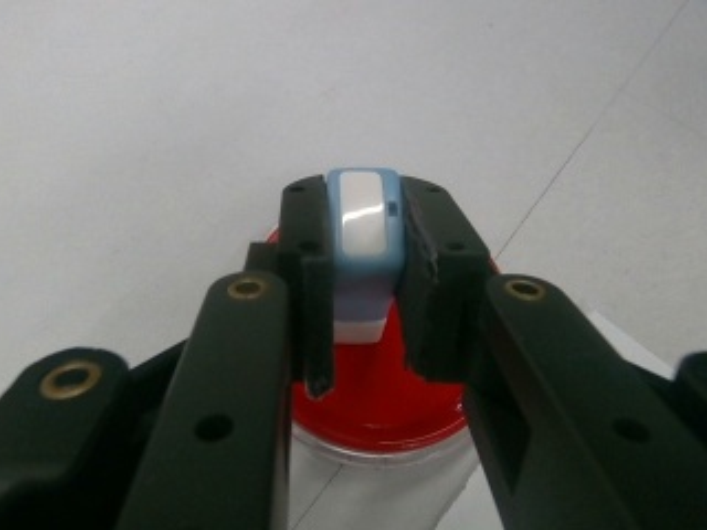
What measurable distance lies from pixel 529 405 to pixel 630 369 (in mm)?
14

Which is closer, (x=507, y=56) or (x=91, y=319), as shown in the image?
(x=91, y=319)

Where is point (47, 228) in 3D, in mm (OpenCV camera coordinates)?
(-99, -12, 147)

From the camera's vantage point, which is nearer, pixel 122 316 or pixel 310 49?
pixel 122 316

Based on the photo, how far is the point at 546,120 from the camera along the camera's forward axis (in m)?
0.190

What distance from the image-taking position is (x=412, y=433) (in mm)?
119

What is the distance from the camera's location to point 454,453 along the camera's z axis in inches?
5.19

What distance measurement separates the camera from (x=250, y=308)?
0.242 ft

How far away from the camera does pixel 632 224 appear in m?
0.173

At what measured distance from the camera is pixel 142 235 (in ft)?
0.492

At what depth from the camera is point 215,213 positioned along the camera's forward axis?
0.514ft

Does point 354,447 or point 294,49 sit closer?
point 354,447

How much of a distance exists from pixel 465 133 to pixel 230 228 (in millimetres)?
95

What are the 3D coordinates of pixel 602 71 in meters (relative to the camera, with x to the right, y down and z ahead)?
(0.104, -0.081, 0.206)

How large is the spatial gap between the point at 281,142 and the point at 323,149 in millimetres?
15

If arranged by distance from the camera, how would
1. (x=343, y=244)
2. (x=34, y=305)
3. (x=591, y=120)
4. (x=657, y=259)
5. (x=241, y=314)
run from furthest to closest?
(x=591, y=120), (x=657, y=259), (x=34, y=305), (x=343, y=244), (x=241, y=314)

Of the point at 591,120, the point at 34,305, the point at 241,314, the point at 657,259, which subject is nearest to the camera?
the point at 241,314

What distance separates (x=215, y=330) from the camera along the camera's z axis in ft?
0.223

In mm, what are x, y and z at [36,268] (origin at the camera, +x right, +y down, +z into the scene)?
(-98, 1, 141)

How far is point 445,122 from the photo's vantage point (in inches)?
7.27

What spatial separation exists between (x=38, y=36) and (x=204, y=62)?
68 millimetres

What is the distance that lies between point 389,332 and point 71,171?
0.398 ft

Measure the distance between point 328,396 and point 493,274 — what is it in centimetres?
5.7
